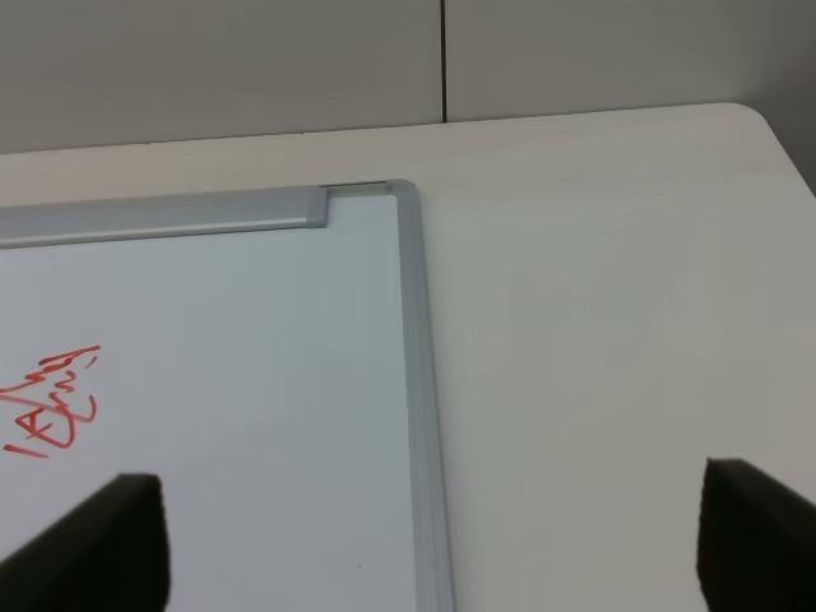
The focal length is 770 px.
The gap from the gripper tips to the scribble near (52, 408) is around 0.428 m.
